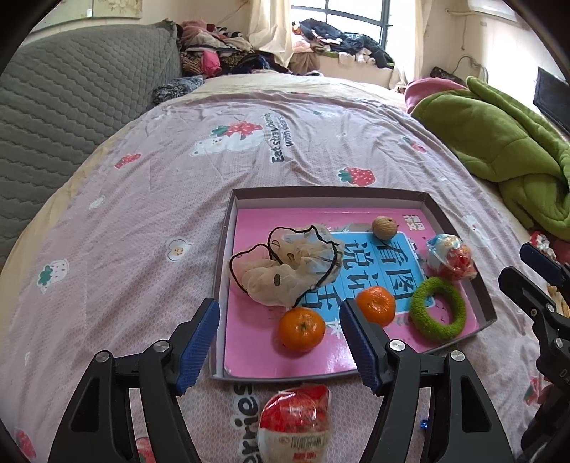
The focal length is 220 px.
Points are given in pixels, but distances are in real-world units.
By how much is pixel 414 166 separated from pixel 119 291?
0.551 metres

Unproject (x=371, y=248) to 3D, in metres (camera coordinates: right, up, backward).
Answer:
(0.108, -0.005, -0.249)

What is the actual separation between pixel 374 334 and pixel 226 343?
0.137 m

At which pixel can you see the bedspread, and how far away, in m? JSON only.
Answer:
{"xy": [143, 213], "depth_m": 0.275}

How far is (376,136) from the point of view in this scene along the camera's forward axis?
1.491 feet

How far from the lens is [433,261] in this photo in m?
0.208

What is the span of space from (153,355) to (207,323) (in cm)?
3.5

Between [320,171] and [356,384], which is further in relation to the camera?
[320,171]

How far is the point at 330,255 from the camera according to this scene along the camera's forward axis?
0.163 meters

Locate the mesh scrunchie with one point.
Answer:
[285, 265]

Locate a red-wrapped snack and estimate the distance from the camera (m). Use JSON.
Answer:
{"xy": [294, 420], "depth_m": 0.103}

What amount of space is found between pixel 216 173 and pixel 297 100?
1.572 feet

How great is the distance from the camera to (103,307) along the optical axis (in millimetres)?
178

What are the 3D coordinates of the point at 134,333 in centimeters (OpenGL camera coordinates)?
(-14.7, -8.9, -17.0)

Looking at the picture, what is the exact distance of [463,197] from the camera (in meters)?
0.337

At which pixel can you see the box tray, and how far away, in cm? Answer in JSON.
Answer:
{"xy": [227, 227], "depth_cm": 24.1}

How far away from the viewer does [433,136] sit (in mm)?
466

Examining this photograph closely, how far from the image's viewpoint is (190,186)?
315mm

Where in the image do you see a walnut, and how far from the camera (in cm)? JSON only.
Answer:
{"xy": [383, 227], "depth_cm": 24.0}

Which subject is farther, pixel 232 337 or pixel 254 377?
pixel 232 337

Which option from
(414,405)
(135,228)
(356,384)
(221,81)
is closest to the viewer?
(414,405)

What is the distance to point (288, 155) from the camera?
0.372 meters
